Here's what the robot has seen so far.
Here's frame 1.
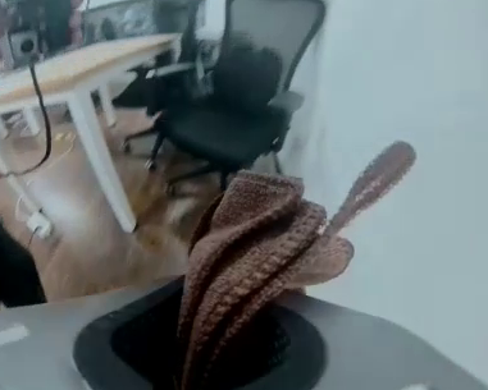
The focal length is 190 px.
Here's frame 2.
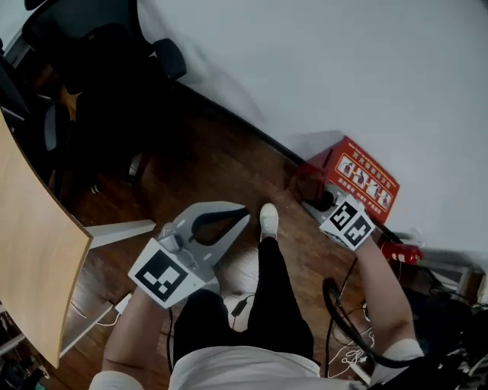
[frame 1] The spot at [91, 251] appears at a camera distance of 27.0 in.
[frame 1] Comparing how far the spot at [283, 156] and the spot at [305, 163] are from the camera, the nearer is the spot at [305, 163].
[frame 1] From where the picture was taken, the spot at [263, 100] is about 31.4 in away.
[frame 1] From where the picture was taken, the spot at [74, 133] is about 48.5 in away.
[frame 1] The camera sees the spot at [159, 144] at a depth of 42.9 in.
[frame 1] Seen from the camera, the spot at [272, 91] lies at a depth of 30.1 in.
